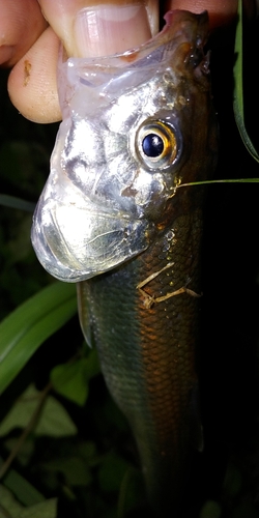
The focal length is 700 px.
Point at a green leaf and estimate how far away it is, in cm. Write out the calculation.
Position in the image: (76, 377)
Edge pixels: (61, 395), (96, 352)
Size in the image = √((96 − 61)² + (395 − 352)²) = 55 px
True size ≈ 1.6 cm
Depth = focal length × true size / size in the image = 700 × 1.6 / 55 = 20.4 cm
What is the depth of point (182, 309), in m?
0.142
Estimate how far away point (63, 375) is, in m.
0.204
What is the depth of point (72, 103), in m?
0.124
